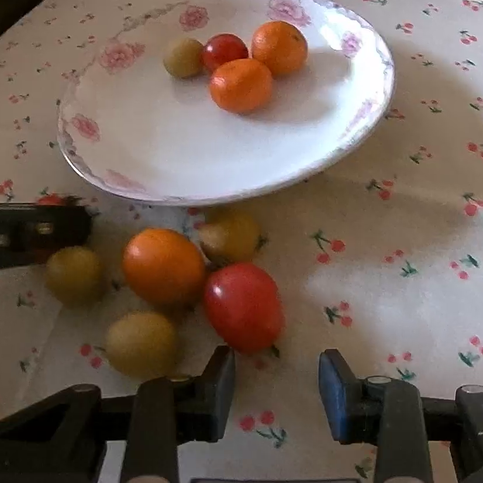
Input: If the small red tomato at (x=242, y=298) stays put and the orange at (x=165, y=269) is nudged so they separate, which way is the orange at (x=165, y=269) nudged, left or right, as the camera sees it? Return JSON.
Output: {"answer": "left"}
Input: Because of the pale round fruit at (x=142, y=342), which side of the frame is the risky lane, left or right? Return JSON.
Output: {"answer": "left"}
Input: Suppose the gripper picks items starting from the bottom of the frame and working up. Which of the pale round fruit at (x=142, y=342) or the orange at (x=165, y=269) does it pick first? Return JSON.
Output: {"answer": "the pale round fruit"}
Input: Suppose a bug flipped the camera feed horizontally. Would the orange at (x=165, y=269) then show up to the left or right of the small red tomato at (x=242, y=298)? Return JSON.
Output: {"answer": "right"}
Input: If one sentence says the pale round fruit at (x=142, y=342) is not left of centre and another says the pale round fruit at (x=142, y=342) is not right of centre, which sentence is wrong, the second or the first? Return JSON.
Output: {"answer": "the first"}
